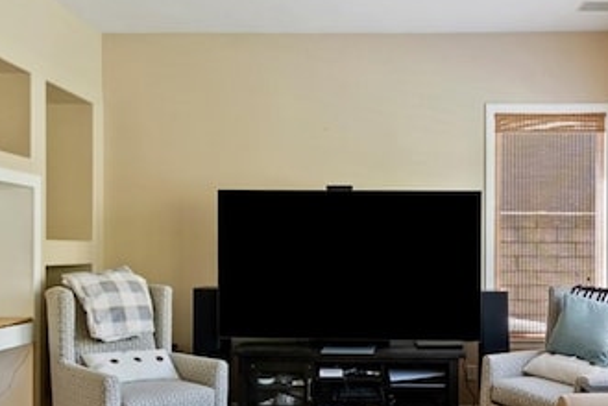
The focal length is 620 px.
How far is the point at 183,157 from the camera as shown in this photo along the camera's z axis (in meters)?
4.68

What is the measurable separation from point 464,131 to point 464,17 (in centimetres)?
79

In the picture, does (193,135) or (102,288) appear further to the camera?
(193,135)

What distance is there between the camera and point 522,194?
172 inches

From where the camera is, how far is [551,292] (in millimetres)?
3911

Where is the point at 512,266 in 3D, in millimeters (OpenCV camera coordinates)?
(1508, 459, 4343)

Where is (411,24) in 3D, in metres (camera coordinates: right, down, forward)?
(0.75, -1.23, 4.30)

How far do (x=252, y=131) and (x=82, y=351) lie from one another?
73.3 inches

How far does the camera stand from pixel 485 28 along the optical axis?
4313 millimetres

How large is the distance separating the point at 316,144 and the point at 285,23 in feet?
2.85

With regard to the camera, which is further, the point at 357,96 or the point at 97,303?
the point at 357,96

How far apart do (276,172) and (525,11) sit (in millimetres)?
2026

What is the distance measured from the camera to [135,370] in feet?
12.3

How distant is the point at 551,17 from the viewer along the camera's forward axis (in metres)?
4.06

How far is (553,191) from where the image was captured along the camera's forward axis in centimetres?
436

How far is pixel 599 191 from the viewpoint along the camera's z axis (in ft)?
14.1

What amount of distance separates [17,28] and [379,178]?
2.42 metres

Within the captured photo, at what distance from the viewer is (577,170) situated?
4337 millimetres

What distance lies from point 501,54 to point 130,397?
331cm

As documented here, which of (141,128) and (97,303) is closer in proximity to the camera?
(97,303)

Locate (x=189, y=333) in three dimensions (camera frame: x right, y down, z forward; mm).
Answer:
(-820, 952, 4625)
